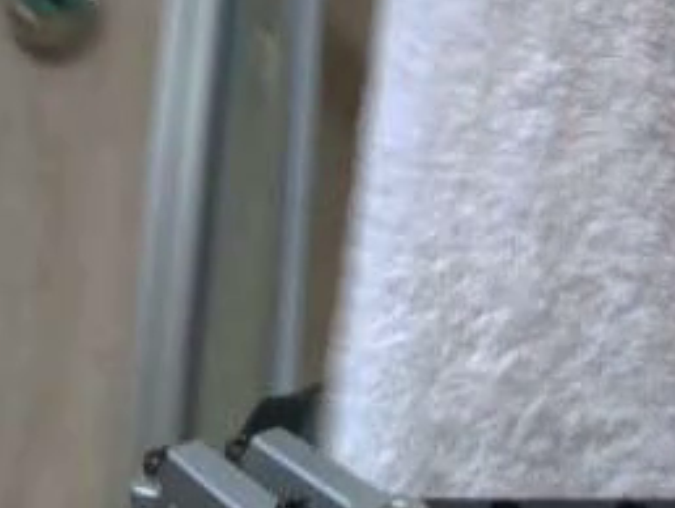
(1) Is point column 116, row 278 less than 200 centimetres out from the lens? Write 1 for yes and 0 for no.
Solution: 1
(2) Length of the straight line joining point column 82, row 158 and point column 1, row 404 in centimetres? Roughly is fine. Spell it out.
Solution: eighteen centimetres
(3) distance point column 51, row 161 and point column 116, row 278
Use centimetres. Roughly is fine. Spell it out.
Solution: eleven centimetres
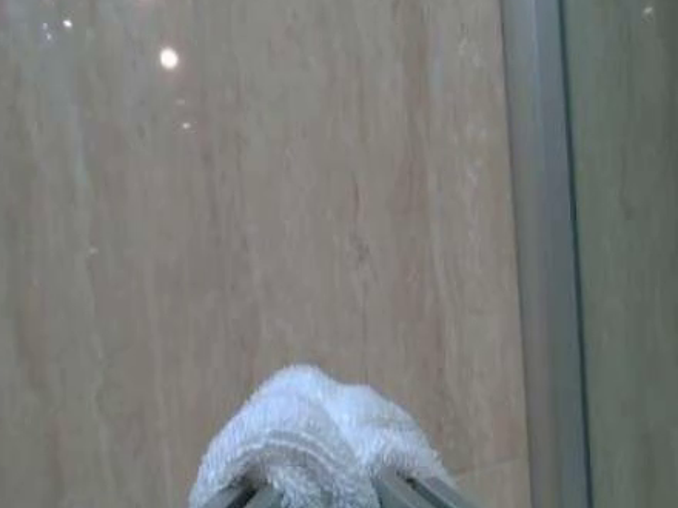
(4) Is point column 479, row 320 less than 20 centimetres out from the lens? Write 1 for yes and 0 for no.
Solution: 0
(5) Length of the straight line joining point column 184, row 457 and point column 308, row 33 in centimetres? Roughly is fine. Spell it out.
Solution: twenty-eight centimetres
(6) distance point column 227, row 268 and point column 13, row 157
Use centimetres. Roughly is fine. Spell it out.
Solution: seventeen centimetres
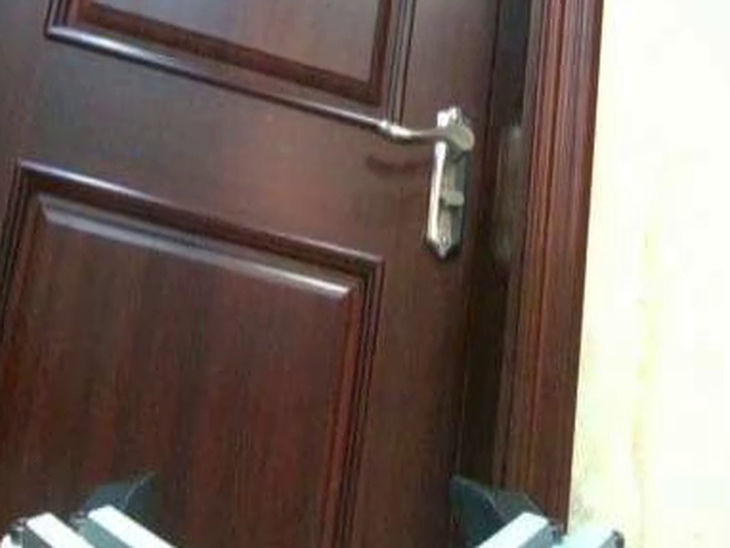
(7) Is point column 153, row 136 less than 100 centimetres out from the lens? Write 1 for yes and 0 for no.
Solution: 1
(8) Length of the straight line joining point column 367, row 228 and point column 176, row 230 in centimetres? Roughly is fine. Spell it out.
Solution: twenty-three centimetres
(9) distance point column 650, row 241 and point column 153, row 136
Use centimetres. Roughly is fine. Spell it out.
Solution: fifty-eight centimetres
